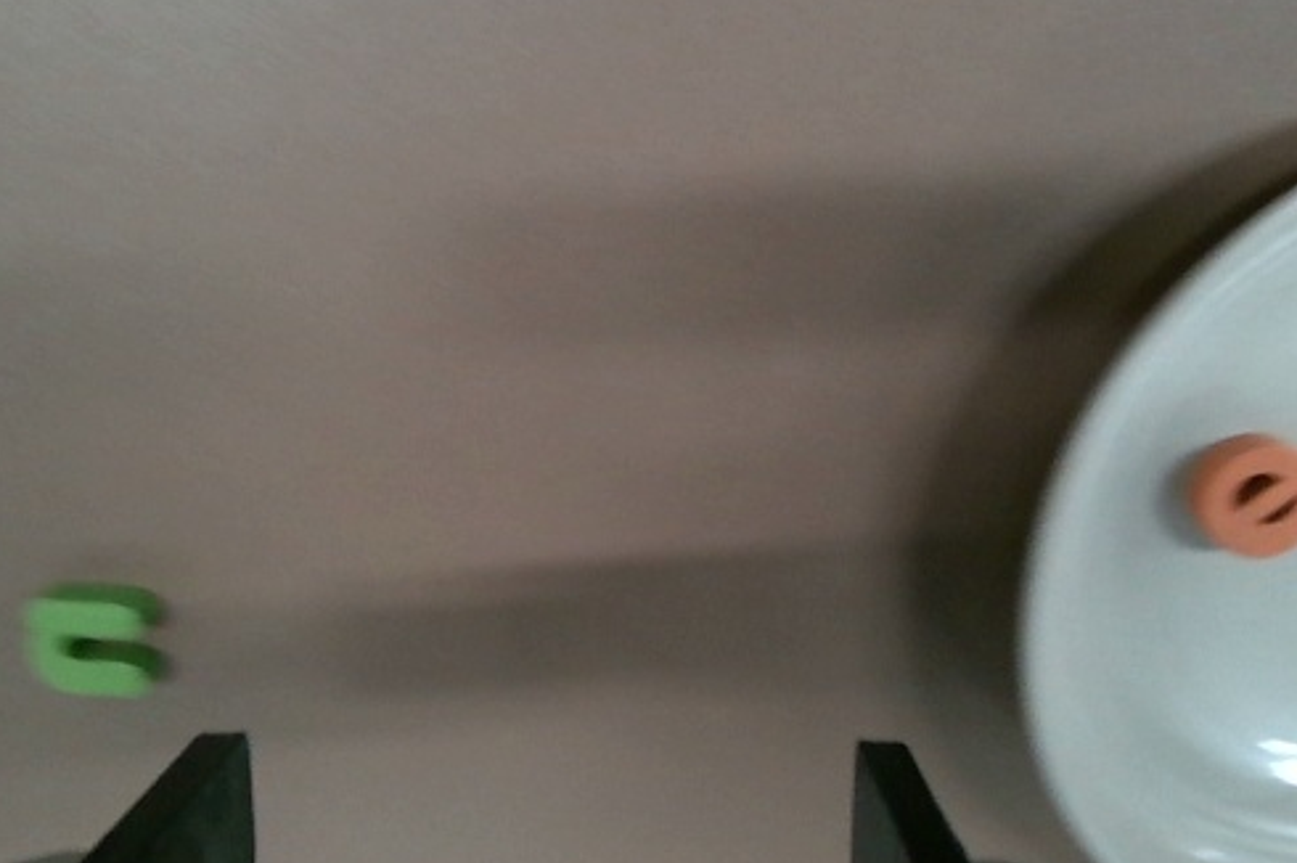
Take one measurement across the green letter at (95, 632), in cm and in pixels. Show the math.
Actual size ≈ 2.6 cm
Edges: (95, 583), (95, 697)
Apparent size = 697 - 583 = 114 px
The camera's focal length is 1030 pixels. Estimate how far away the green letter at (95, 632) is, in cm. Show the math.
Distance from the camera = focal length × actual size / apparent size = 1030 × 2.6 / 114 = 23.5 cm
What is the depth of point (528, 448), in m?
0.220
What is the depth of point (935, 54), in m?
0.198
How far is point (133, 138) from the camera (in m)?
0.200
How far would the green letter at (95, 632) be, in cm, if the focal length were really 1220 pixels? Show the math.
Distance from the camera = focal length × actual size / apparent size = 1220 × 2.6 / 114 = 27.8 cm
